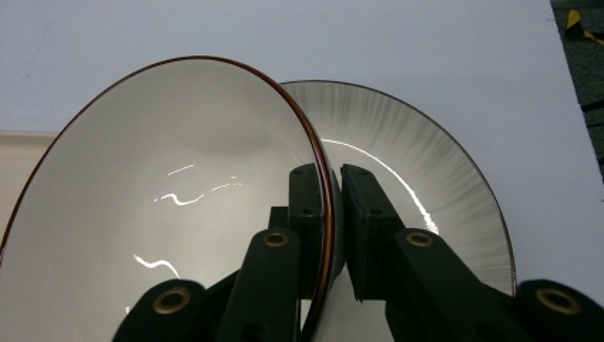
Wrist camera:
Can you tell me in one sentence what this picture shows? A dark gripper is holding the rim of a pale, brown-edged dish, with another pale dish with grey streaks lying behind it on a white surface.
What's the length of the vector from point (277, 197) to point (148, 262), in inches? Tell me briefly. About 3.1 inches apart.
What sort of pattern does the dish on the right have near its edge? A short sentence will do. It has fine grey streaks radiating out toward its rim.
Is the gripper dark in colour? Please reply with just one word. Yes
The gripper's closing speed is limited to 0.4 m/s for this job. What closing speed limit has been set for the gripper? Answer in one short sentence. The closing speed limit is 0.4 m/s.
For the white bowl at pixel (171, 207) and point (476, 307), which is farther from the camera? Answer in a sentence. I think the white bowl at pixel (171, 207).
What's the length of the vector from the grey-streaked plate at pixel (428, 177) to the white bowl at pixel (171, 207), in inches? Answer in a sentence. I get 5.4 inches.
